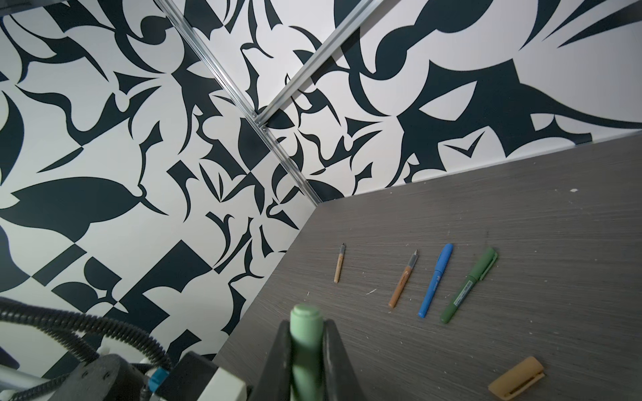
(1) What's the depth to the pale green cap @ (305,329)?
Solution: 0.082 m.
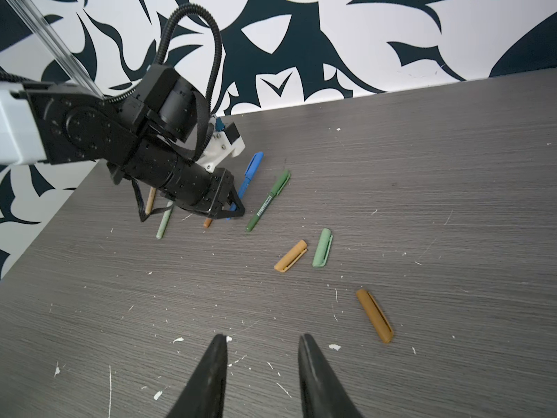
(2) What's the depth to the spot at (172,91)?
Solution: 0.255 m.
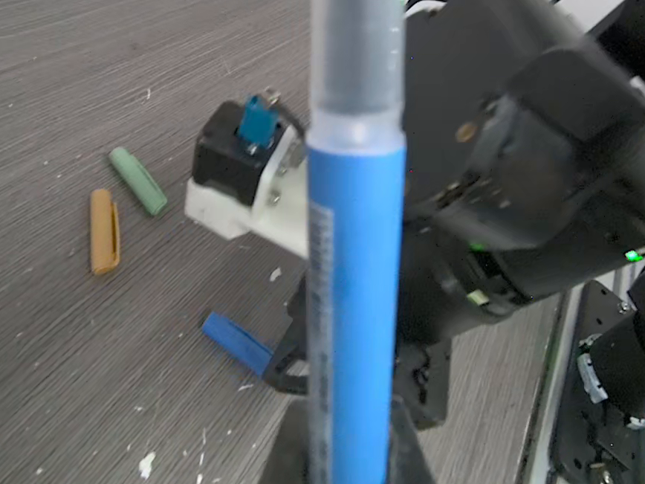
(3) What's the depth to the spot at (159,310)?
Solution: 0.333 m.
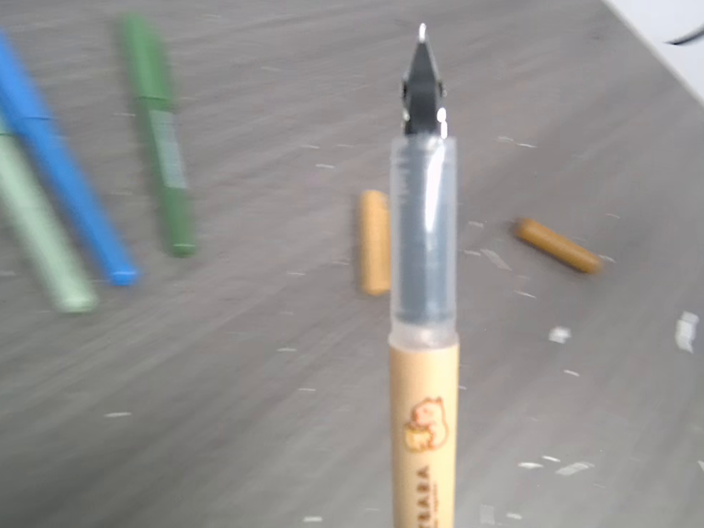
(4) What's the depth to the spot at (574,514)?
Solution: 0.214 m.
